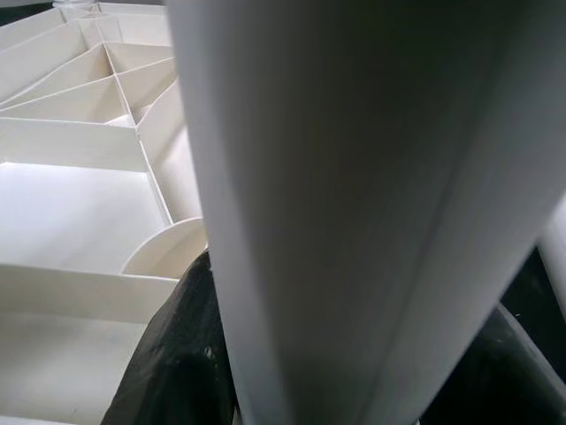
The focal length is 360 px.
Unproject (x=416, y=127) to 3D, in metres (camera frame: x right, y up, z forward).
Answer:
(0.016, 0.010, 0.044)

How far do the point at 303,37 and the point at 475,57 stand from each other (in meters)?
0.020

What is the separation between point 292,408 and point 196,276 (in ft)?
0.093

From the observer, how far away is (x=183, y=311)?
61 millimetres

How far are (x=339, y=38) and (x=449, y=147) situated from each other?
20 mm

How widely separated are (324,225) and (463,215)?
20mm

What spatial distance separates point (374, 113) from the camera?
0.142ft

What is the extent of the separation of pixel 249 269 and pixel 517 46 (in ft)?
0.147

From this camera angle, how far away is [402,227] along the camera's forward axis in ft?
0.168

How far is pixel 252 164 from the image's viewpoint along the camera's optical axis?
0.158 feet

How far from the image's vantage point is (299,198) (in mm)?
50

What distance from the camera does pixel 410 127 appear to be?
44 mm

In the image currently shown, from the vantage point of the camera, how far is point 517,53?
4.0 cm

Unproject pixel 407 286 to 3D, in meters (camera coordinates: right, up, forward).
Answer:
(0.019, -0.013, 0.056)

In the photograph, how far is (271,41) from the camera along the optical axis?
0.041m

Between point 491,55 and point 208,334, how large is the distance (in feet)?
0.181

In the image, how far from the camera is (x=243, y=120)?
0.046 meters

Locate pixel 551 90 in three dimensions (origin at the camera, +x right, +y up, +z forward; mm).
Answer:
(32, 14, 42)
